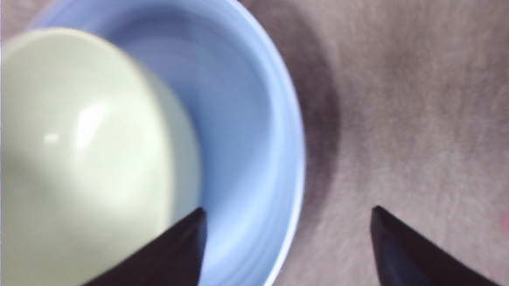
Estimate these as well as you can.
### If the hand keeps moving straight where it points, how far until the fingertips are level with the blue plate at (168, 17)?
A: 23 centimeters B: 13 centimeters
B

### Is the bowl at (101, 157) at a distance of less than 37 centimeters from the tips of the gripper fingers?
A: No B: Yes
B

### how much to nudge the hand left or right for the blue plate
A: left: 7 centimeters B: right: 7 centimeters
A

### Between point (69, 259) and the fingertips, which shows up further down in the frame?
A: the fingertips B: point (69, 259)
B

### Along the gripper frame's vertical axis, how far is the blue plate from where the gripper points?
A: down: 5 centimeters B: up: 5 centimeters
B

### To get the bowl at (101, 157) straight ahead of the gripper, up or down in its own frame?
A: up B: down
B

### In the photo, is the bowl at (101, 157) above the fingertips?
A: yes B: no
A

